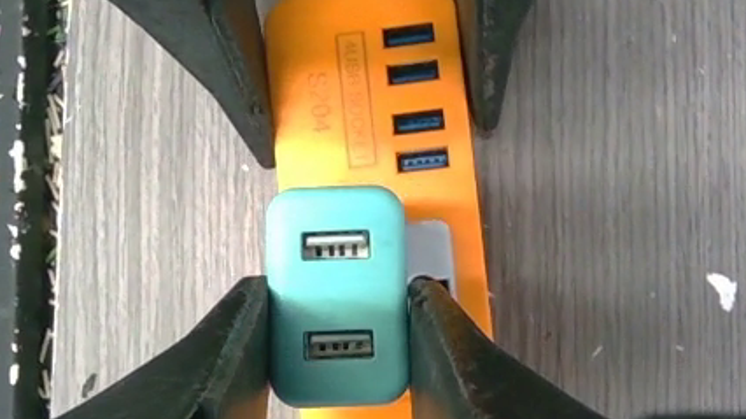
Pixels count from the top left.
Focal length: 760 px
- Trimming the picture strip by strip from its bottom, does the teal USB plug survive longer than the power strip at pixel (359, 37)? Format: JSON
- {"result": "no"}
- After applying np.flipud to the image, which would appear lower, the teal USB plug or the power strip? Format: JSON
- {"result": "the power strip"}
